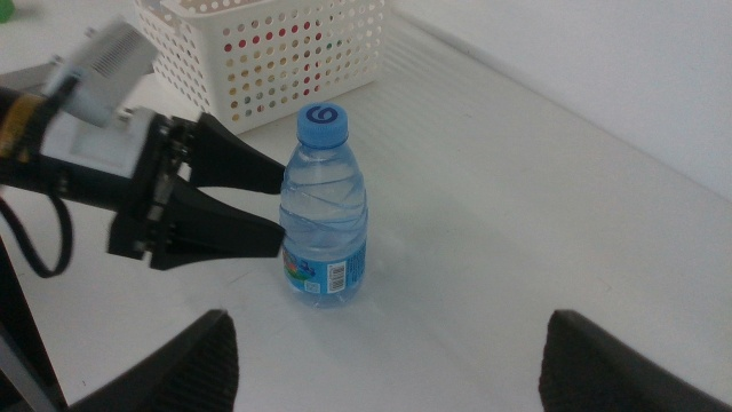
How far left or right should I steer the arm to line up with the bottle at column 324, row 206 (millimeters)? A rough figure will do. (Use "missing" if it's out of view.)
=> Left: 34 millimeters
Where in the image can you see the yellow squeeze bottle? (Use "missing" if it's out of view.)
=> missing
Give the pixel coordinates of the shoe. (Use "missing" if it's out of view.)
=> missing
